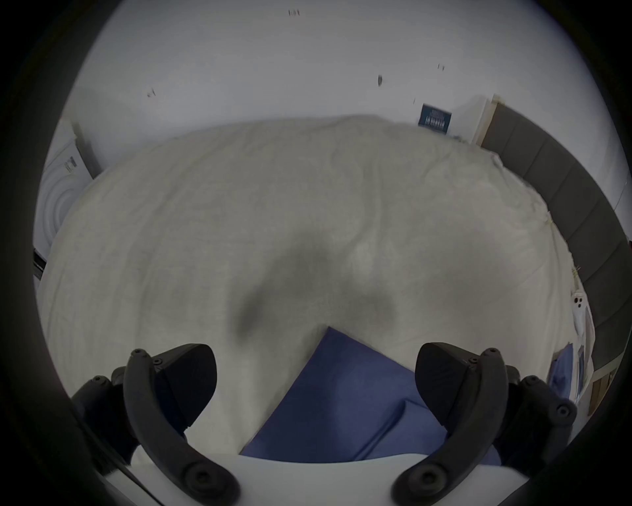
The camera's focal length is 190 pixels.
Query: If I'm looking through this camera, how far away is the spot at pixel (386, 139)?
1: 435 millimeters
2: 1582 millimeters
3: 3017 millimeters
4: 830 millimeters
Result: 1
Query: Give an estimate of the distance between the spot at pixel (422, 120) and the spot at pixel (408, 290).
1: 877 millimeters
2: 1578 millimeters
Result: 1
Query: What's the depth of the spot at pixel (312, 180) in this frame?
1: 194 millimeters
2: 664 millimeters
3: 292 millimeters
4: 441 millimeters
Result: 3
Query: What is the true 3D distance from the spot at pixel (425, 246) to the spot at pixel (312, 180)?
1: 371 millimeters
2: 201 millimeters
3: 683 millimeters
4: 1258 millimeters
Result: 2
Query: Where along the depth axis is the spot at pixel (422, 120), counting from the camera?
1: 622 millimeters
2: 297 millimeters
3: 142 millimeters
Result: 1
